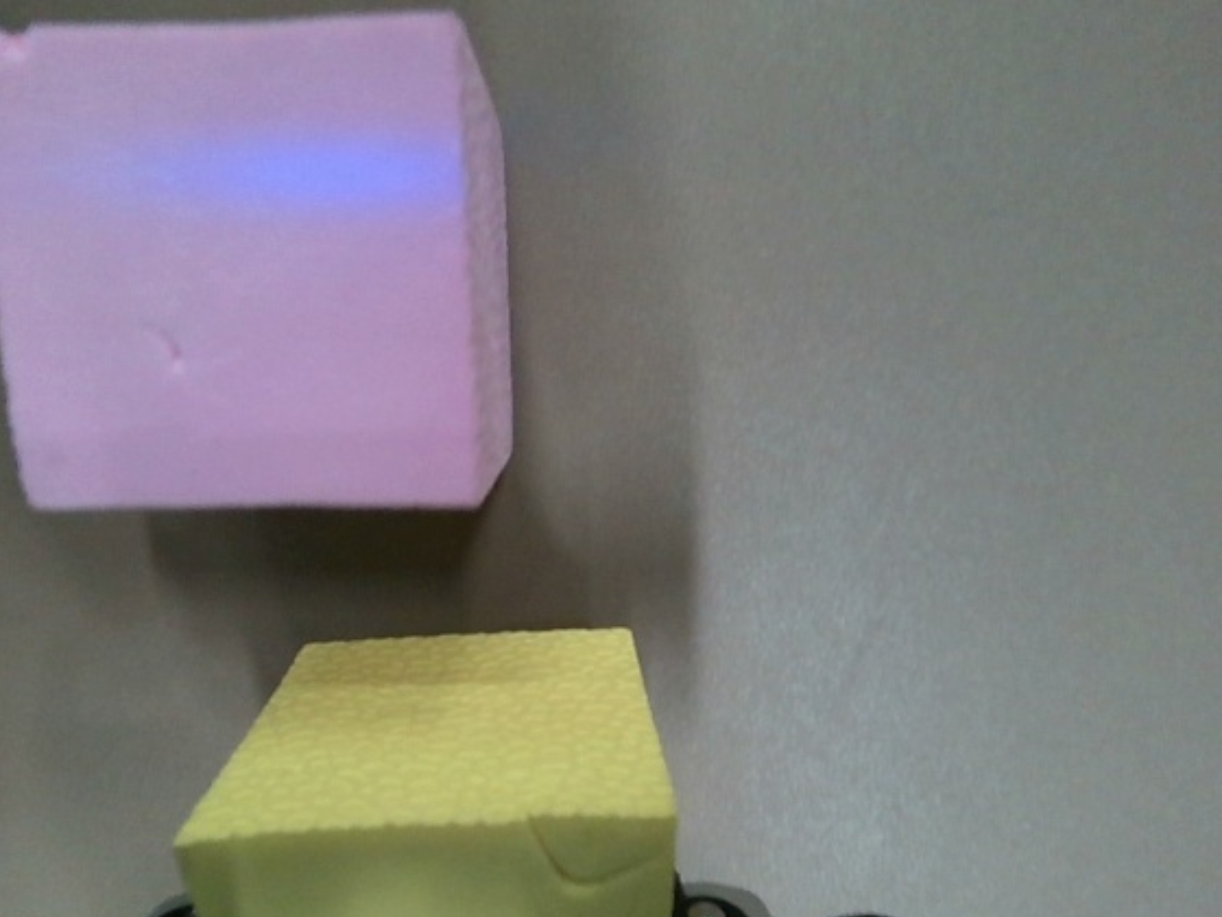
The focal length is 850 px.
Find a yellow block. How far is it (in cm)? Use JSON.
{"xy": [428, 850], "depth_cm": 9.6}
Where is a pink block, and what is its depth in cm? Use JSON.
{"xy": [245, 219], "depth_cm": 10.4}
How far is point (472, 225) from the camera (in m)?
0.106
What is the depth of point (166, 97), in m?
0.102
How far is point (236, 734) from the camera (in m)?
0.185
